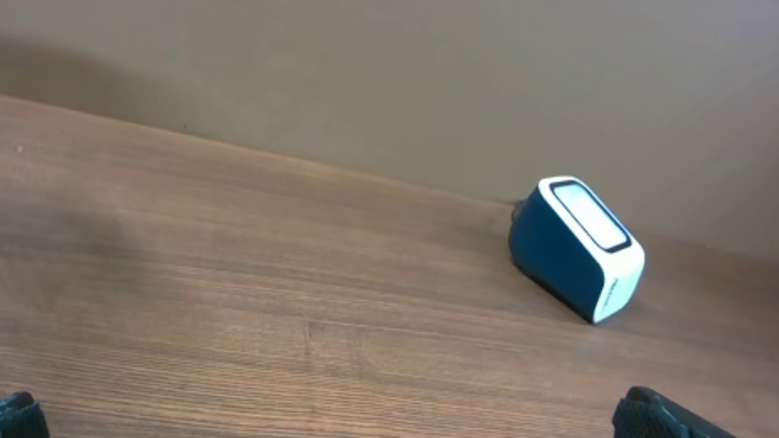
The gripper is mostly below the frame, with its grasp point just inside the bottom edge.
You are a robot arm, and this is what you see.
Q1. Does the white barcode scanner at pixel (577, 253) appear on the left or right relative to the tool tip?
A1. right

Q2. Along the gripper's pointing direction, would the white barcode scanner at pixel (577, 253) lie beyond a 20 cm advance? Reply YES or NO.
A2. YES

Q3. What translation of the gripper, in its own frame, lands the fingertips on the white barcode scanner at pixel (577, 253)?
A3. 21.7 cm right, 16.0 cm down, 35.3 cm forward

